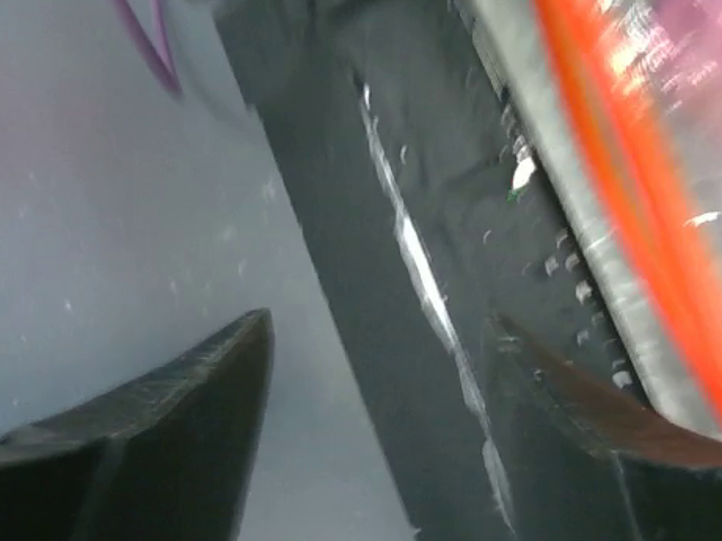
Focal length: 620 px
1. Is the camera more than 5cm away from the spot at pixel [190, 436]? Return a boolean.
true
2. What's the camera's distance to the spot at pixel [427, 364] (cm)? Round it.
28cm
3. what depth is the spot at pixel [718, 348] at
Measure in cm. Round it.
23cm
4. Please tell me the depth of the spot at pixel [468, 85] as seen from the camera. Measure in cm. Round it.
28cm
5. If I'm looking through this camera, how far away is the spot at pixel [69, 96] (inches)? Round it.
16in
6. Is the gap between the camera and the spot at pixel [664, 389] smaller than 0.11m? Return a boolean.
false
